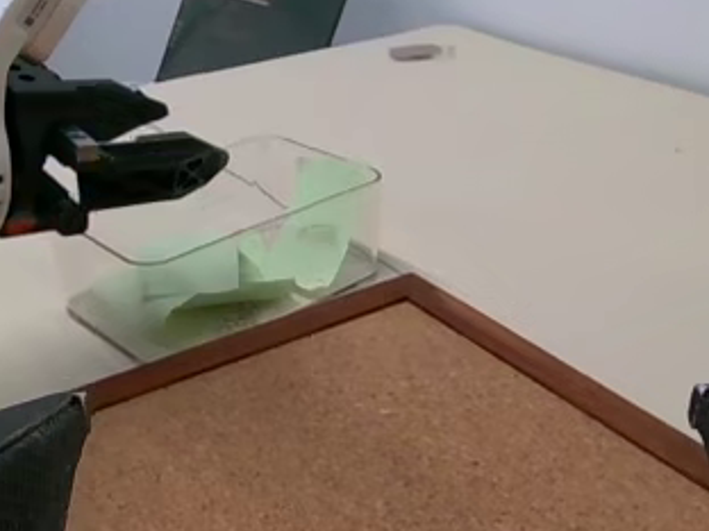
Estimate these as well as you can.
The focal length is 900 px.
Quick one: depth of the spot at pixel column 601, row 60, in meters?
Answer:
0.860 m
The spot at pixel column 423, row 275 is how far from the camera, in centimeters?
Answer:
47.2 cm
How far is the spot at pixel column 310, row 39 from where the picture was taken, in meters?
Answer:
1.034 m
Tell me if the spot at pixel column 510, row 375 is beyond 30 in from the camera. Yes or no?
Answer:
no
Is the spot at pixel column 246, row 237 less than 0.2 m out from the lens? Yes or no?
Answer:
no
